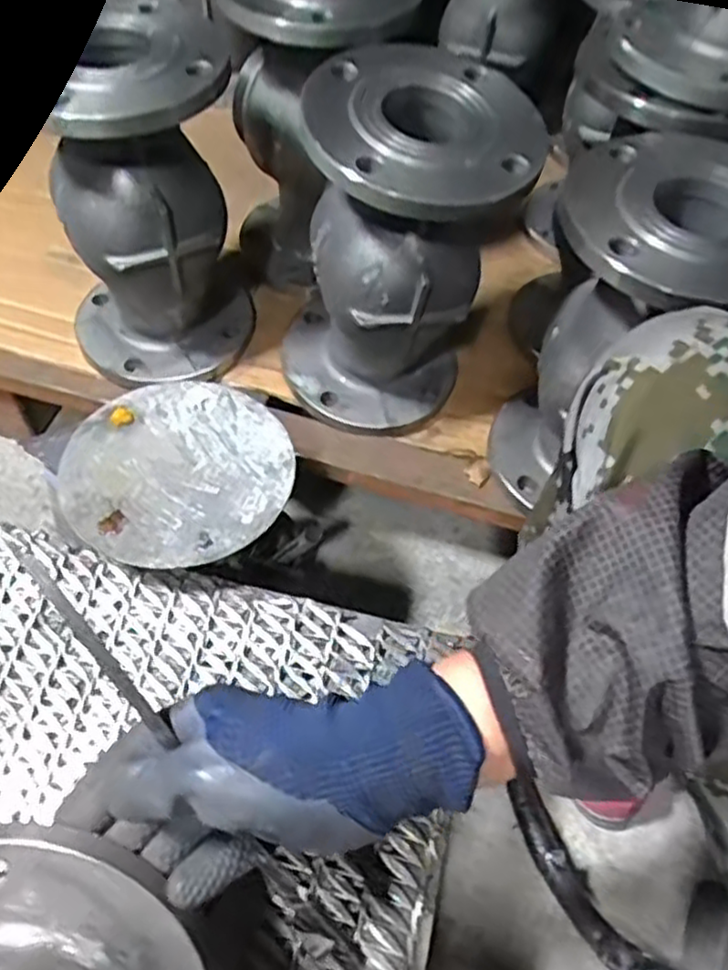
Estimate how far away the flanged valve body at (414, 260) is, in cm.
60.2
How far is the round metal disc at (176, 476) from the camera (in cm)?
54.9
